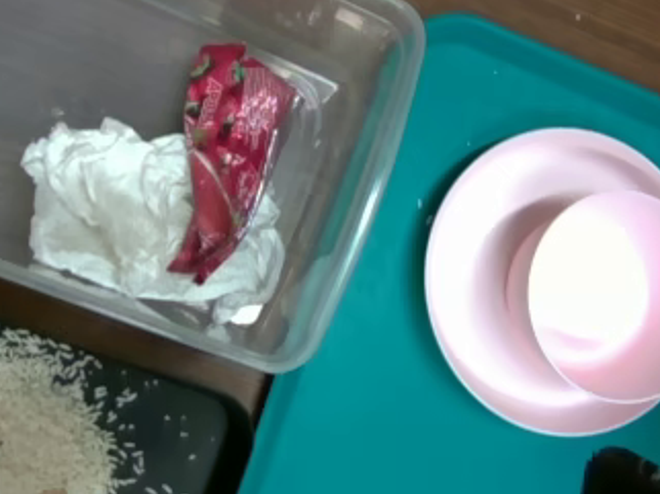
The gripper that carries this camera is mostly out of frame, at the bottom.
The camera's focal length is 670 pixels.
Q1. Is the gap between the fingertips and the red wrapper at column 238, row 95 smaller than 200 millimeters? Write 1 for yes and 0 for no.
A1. 0

